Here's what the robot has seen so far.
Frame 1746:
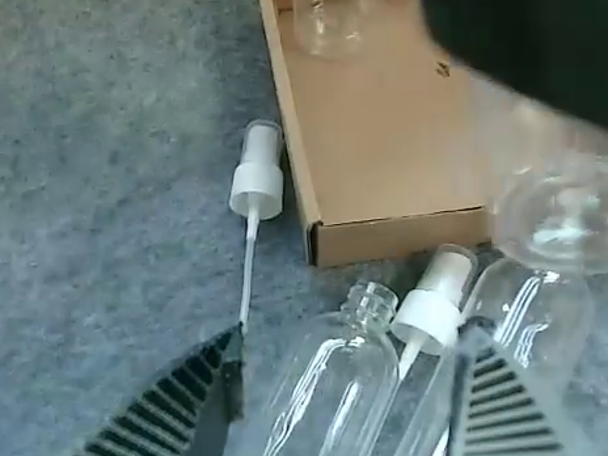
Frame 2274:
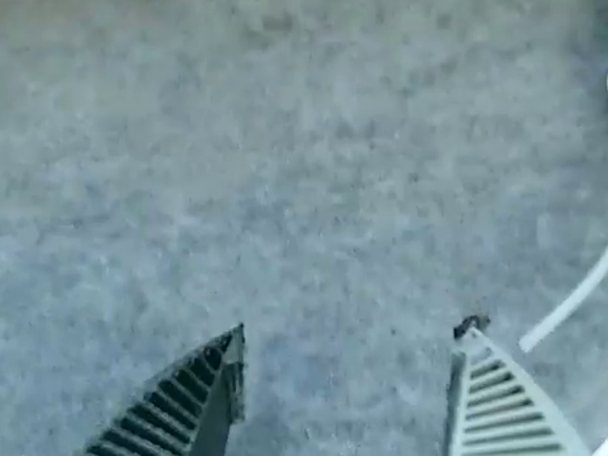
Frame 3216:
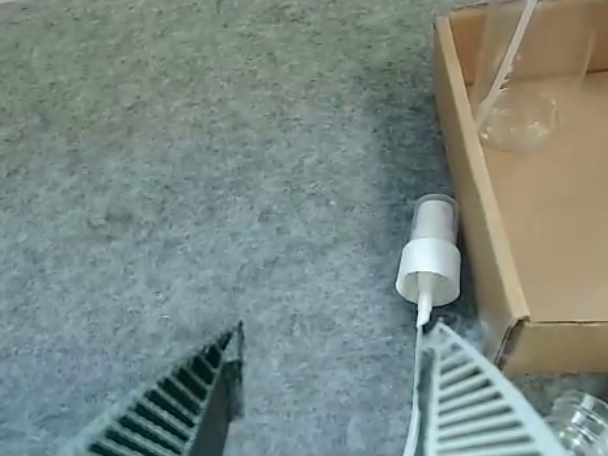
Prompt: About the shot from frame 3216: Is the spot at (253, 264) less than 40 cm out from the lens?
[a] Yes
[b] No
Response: a

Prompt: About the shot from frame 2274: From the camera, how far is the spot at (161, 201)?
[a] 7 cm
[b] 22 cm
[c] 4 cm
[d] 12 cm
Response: b

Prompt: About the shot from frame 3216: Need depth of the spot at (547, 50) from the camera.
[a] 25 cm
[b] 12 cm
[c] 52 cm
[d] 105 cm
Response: a

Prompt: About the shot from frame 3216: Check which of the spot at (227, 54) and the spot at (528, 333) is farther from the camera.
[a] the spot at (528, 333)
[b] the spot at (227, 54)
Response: b

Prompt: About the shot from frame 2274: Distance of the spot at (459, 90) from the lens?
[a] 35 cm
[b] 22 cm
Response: b

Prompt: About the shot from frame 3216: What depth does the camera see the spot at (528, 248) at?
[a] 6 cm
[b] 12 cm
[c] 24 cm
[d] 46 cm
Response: c

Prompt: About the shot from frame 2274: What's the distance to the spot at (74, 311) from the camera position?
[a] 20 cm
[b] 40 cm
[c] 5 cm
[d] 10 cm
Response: a

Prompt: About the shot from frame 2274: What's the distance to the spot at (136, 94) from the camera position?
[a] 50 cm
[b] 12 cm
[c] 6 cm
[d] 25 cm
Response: d

